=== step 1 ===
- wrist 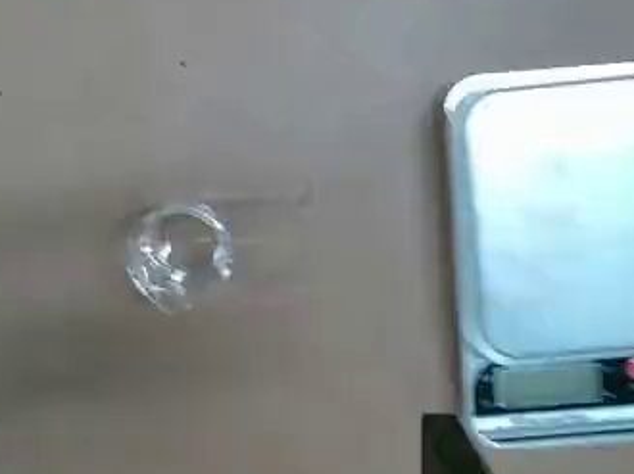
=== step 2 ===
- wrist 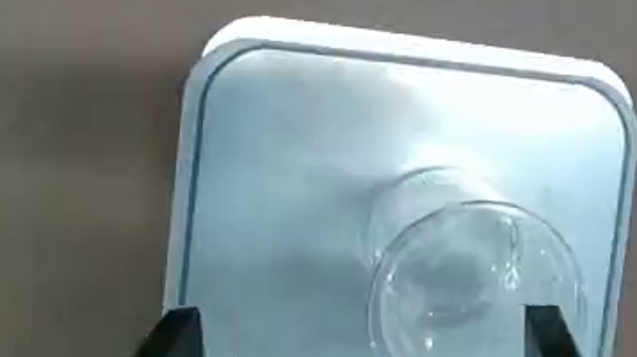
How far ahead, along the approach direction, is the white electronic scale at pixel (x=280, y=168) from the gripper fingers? 5.8 cm
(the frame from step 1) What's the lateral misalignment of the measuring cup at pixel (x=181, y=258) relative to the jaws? Left: 3.1 cm
